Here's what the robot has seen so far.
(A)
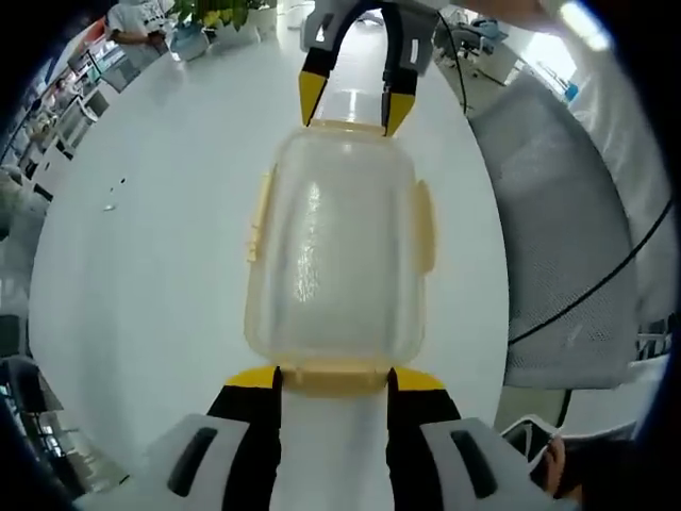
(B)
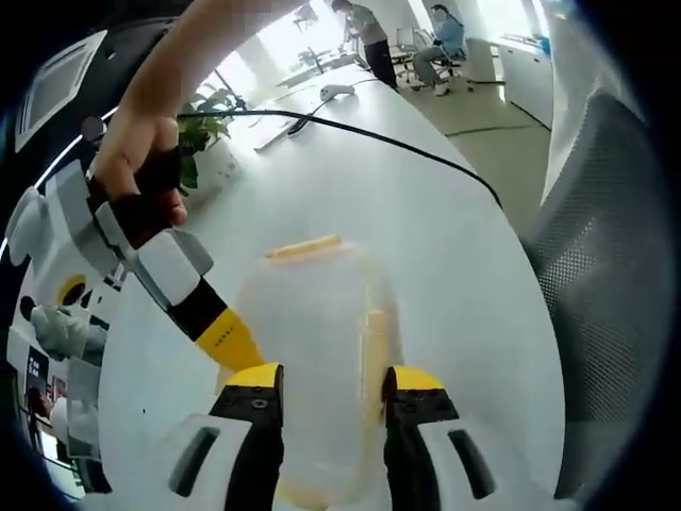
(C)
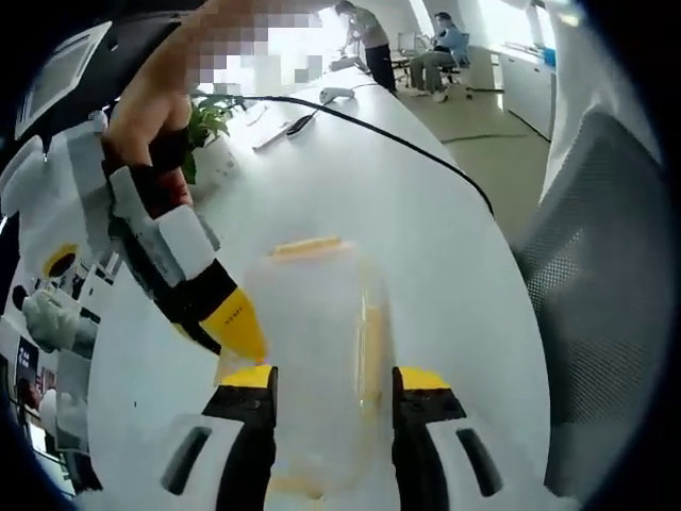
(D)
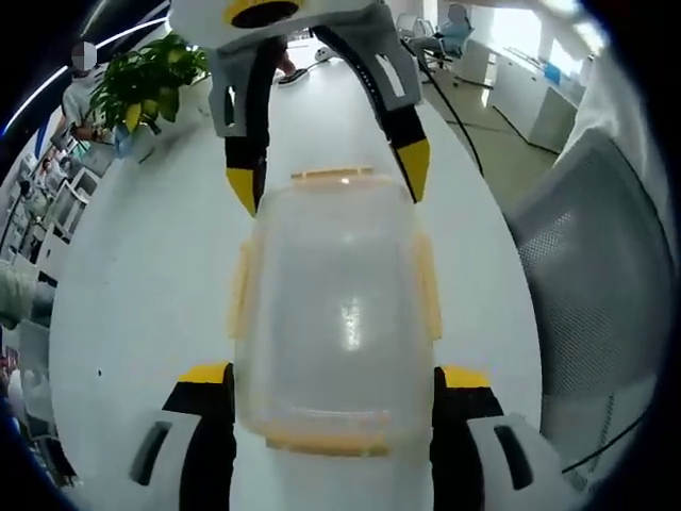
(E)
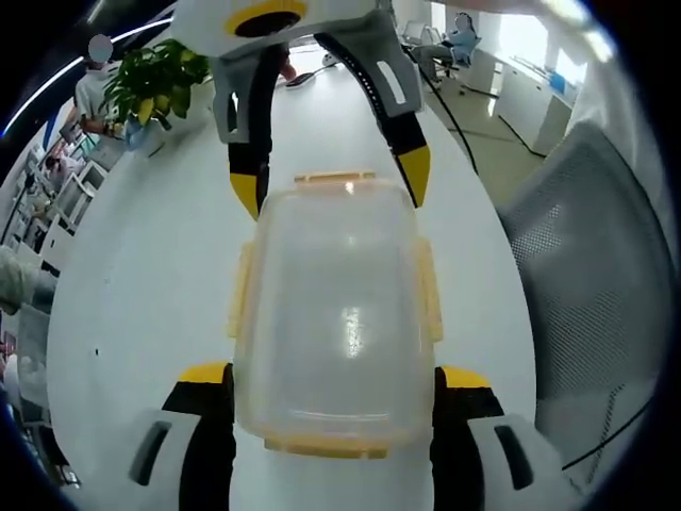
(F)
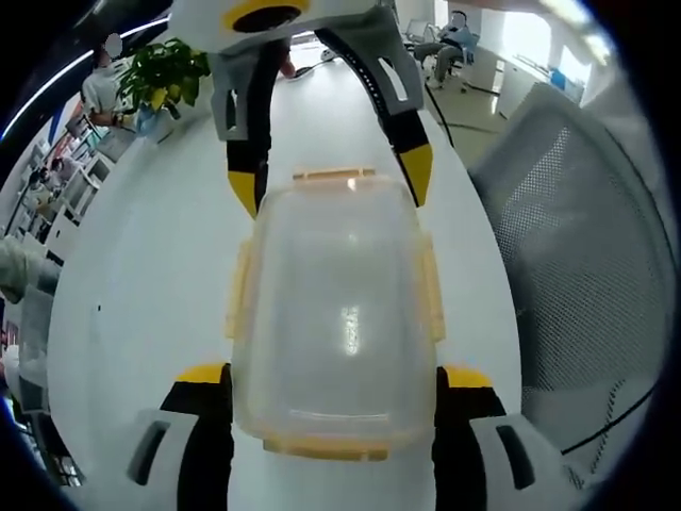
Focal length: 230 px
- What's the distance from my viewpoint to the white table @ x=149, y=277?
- About 9.4 inches.
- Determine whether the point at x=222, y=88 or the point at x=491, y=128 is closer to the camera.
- Pretty sure it's the point at x=222, y=88.
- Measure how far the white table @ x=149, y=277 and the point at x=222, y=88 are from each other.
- Approximately 11.0 inches.
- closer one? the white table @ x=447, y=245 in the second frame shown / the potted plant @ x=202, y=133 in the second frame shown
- Going with the white table.
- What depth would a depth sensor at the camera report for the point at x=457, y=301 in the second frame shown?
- Depth: 6.9 inches.
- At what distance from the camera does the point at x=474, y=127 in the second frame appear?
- That's 58.2 inches.
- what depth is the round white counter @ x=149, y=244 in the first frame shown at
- 8.4 inches.
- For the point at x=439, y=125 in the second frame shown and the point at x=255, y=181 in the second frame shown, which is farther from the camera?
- The more distant is the point at x=439, y=125 in the second frame shown.
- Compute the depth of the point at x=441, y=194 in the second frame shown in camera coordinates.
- The camera is 9.6 inches from the point at x=441, y=194 in the second frame shown.
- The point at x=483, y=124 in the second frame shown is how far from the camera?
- Looks like 57.5 inches.
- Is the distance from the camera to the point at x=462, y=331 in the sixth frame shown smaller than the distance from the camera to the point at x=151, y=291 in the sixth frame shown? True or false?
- True.
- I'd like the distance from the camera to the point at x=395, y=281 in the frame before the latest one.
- Estimated at 5.5 inches.
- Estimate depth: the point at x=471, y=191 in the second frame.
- Around 9.0 inches.
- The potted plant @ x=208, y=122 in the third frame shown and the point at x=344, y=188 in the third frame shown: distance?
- About 17.9 inches.
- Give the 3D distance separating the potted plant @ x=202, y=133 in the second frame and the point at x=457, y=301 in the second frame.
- Somewhere around 25.1 inches.
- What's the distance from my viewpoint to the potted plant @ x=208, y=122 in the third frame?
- The depth is 17.2 inches.
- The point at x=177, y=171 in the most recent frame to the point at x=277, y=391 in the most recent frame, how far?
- The distance is about 18.4 inches.
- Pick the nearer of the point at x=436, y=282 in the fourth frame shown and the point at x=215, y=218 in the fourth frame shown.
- That's the point at x=436, y=282 in the fourth frame shown.
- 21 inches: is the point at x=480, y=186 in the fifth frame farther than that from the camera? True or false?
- False.
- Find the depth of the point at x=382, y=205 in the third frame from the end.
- Roughly 6.3 inches.
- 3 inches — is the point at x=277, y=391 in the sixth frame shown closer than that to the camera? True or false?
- False.
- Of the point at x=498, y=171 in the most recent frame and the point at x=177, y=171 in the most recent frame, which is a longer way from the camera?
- The point at x=177, y=171 in the most recent frame, by depth.
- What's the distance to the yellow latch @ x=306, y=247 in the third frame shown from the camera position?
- Depth: 11.3 inches.
